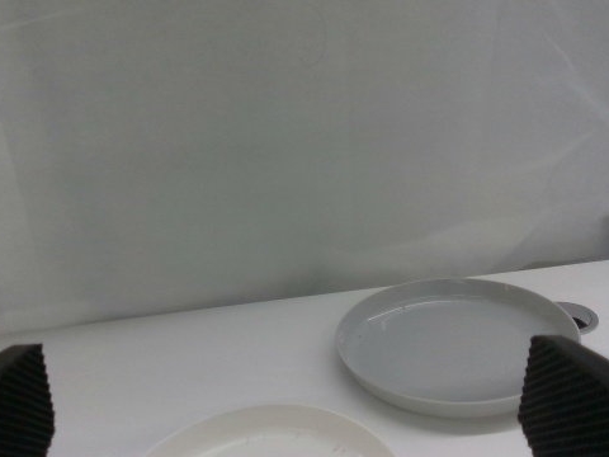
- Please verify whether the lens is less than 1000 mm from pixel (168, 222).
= Yes
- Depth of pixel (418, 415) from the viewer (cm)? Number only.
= 41.6
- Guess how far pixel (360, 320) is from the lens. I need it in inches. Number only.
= 21.2
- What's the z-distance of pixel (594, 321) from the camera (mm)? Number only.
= 509
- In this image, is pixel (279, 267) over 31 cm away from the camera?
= Yes
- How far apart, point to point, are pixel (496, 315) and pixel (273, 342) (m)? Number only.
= 0.203
